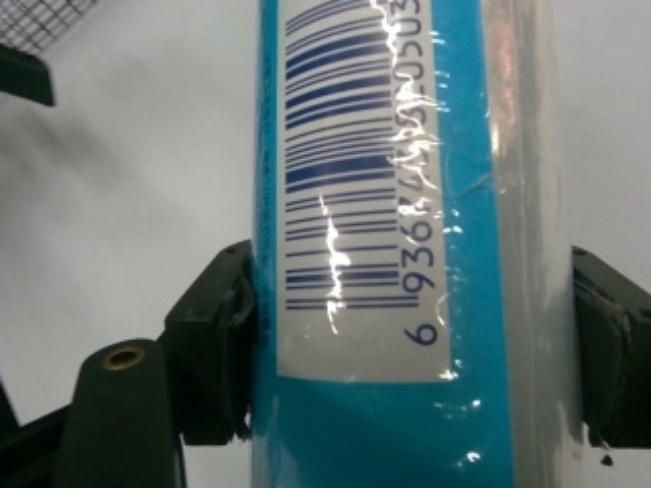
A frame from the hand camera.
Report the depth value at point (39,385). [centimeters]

23.7 cm.

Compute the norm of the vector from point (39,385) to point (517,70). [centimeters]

26.3 cm.

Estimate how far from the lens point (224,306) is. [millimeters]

75 mm.

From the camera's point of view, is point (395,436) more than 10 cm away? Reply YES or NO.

NO.

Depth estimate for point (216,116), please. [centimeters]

25.7 cm.

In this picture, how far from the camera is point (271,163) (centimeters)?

7.4 cm.

